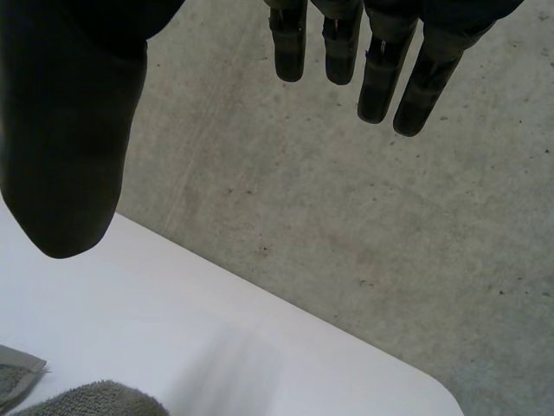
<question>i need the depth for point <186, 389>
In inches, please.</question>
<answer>The range from the camera to point <186, 389> is 16.1 in.</answer>
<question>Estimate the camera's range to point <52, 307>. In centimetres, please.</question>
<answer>In camera coordinates, point <52, 307> has a depth of 43.5 cm.</answer>
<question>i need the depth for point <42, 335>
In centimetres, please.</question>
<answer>The z-distance from the camera to point <42, 335> is 39.4 cm.</answer>
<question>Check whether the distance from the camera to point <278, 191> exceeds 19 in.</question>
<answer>Yes</answer>
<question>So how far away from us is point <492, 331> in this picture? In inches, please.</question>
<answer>In this image, the depth of point <492, 331> is roughly 25.0 in.</answer>
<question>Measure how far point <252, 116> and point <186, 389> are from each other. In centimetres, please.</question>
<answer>Between point <252, 116> and point <186, 389>, the distance is 46.9 cm.</answer>
